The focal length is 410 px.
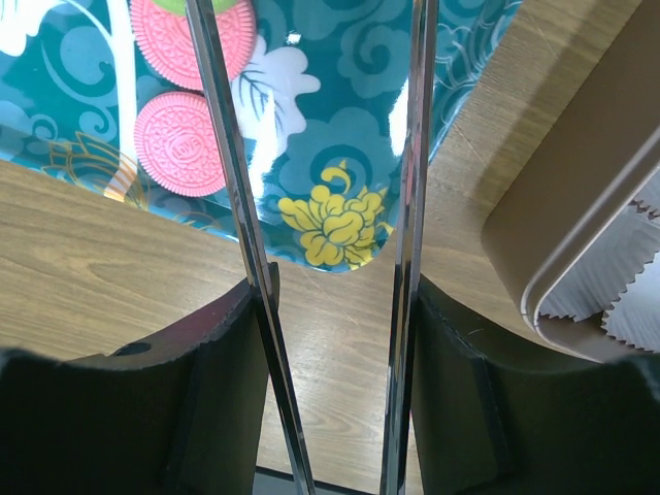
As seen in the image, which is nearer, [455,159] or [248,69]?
[248,69]

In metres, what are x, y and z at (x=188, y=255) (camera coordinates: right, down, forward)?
(-0.076, 0.003, 0.210)

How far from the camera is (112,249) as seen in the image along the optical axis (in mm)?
209

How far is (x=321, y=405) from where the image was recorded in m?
0.270

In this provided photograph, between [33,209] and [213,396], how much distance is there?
185mm

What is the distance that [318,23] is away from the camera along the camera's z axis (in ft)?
0.492

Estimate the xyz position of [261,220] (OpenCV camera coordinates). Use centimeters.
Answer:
(-3.5, -1.4, 19.4)

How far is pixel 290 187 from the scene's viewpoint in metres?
0.185

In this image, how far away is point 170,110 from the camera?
162 mm

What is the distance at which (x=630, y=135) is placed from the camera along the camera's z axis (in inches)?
5.16

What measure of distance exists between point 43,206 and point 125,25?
10.1cm

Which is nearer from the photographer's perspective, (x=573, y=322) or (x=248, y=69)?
(x=248, y=69)

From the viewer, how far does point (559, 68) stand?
6.32 inches

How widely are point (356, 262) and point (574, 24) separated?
12.9 cm

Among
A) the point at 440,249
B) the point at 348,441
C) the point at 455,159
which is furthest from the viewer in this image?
the point at 348,441

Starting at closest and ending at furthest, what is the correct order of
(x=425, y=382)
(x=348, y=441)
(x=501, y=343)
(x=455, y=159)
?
(x=501, y=343), (x=425, y=382), (x=455, y=159), (x=348, y=441)

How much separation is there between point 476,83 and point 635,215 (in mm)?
88

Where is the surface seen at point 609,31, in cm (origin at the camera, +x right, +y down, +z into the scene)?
(10.6, -8.4, 15.3)

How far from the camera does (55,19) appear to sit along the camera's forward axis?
0.495 feet

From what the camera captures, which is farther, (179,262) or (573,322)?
(179,262)

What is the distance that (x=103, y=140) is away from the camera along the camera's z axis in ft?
0.574

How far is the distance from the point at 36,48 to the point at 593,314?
0.885 feet

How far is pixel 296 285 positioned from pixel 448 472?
0.146m
